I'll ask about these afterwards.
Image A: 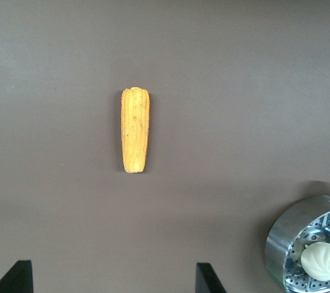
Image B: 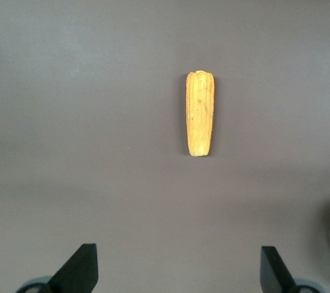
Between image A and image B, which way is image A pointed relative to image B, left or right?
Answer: right
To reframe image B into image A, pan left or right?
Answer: right
